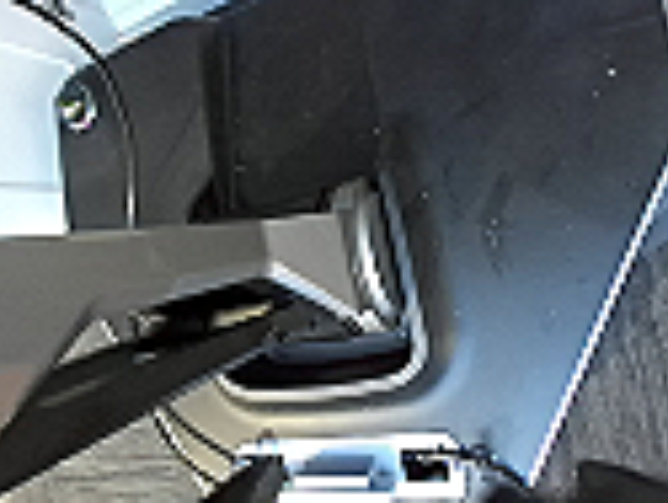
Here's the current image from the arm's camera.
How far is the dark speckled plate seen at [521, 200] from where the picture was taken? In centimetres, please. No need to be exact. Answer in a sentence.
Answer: From the lens, the dark speckled plate seen at [521, 200] is about 38 cm away.
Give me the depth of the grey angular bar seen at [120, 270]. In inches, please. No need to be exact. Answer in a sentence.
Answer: The grey angular bar seen at [120, 270] sits 7 in from the camera.
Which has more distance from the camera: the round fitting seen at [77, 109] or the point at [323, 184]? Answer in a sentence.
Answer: Ranking the point at [323, 184] and the round fitting seen at [77, 109] by depth, the farther comes out as the round fitting seen at [77, 109].
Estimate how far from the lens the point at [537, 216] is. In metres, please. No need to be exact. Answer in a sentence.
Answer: In camera coordinates, the point at [537, 216] has a depth of 0.38 m.
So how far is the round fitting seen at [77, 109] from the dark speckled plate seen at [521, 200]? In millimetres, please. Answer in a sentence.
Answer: From the round fitting seen at [77, 109] to the dark speckled plate seen at [521, 200] it is 524 mm.
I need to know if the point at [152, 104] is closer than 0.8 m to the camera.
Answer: yep
